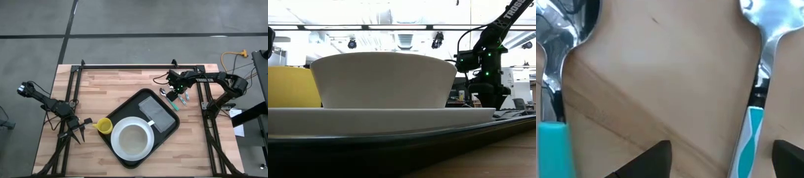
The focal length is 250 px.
Prompt: Determine whether the teal-handled spoon @ (555, 68) or the striped handle @ (754, 129) is closer to the gripper's fingertip.
Response: The striped handle.

